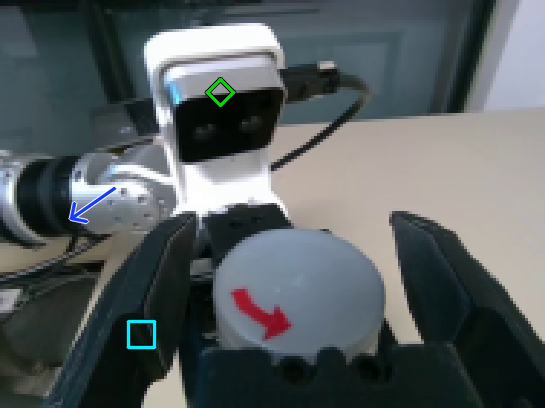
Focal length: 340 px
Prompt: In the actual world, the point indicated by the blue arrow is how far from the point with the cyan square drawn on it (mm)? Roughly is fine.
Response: 182

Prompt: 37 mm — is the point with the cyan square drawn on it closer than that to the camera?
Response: no

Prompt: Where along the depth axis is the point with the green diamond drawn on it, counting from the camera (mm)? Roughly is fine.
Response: 122

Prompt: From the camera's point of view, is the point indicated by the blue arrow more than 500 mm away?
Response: no

